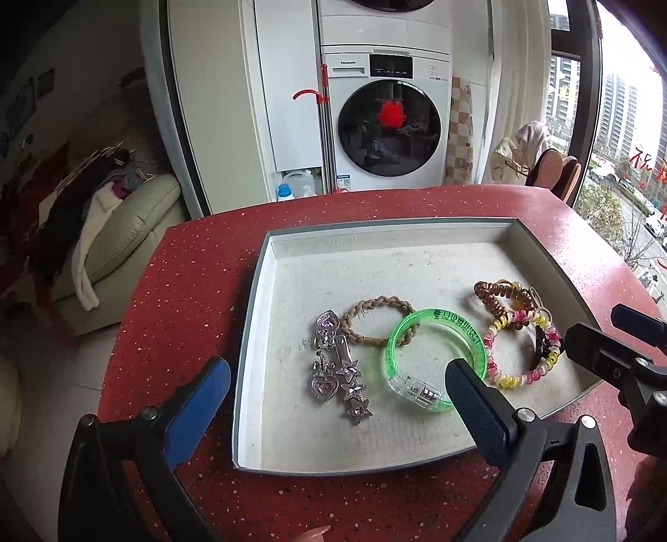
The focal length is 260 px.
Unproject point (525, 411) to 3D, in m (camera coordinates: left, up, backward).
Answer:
(-0.065, -0.043, -0.062)

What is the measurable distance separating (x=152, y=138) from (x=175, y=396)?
1300mm

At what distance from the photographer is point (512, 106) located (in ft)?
2.447

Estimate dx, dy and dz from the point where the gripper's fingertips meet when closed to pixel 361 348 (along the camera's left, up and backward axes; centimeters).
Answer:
(-1.9, -1.2, -5.6)

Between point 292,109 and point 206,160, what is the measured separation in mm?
460

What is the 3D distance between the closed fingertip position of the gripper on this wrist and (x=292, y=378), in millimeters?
62

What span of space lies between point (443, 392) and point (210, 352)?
186mm

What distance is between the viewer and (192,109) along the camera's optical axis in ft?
2.068

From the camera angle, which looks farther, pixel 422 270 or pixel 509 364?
pixel 422 270

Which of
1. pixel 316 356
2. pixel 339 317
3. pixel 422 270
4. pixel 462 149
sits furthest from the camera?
pixel 462 149

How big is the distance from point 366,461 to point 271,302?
0.152 m

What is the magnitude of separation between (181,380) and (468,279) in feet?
0.909

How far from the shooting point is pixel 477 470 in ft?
0.378

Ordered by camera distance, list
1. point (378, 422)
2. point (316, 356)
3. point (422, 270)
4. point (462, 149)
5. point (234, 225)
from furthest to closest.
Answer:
point (462, 149), point (234, 225), point (422, 270), point (316, 356), point (378, 422)

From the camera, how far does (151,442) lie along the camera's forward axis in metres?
0.049

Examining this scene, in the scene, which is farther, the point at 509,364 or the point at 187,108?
the point at 187,108

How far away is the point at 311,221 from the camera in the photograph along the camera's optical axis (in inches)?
12.88

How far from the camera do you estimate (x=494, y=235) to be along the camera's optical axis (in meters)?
0.262

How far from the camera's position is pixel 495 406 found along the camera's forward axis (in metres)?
0.068

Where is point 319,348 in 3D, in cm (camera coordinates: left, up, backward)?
(1.3, -4.7, -18.7)

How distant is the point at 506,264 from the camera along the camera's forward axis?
0.795 ft

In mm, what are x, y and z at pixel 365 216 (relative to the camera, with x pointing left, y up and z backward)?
(-38, 90, -325)

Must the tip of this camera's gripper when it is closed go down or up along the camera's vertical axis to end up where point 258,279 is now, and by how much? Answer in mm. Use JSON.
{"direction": "up", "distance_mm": 40}

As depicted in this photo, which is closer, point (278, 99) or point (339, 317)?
point (339, 317)

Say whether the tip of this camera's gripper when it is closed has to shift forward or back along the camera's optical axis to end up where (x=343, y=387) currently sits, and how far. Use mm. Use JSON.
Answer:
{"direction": "forward", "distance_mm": 30}

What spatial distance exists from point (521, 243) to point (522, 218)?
11.4 cm

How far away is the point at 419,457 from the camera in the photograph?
12.8cm
